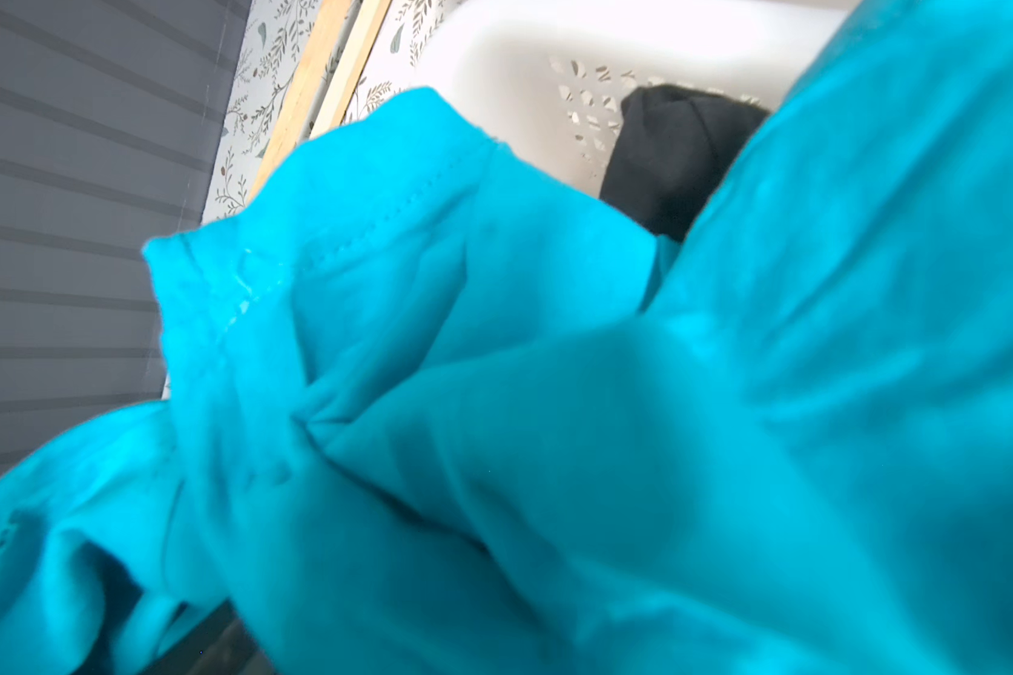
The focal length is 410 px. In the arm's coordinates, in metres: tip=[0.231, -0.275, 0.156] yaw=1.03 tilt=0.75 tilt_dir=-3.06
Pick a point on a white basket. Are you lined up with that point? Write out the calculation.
White basket: at (536, 58)
Going straight down, the gripper lands at: (573, 510)
Gap right in the image ≈ -0.015 m
Gap up in the image ≈ 0.154 m
Image right, in the arm's axes = (cos(yaw), sin(yaw)) = (cos(1.03), sin(1.03)) = (0.515, 0.857)
Image up, in the arm's axes = (-sin(yaw), cos(yaw)) = (-0.857, 0.515)
Move = gap right × image right + gap up × image up = -0.015 × (0.515, 0.857) + 0.154 × (-0.857, 0.515) = (-0.140, 0.066) m
Goal = tip + move = (0.231, -0.275) + (-0.140, 0.066) = (0.091, -0.209) m
Distance to move = √((-0.140)² + 0.066²) = 0.155 m
Lined up (within 0.02 m)? 0.155 ≥ 0.02, so no
